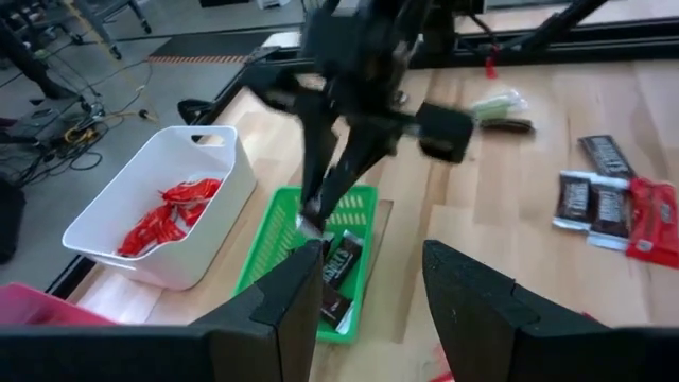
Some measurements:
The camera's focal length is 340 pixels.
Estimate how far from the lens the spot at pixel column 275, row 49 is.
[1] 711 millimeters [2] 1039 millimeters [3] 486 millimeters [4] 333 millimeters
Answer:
[1] 711 millimeters
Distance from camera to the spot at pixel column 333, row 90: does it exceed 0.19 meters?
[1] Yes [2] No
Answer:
[1] Yes
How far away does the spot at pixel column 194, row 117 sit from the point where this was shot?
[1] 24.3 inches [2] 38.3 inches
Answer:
[1] 24.3 inches
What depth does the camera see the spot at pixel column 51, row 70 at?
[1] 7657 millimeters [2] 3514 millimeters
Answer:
[2] 3514 millimeters
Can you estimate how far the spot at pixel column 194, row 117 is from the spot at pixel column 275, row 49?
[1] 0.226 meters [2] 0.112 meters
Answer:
[1] 0.226 meters
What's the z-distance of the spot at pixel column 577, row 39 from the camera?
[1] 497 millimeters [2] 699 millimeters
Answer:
[1] 497 millimeters
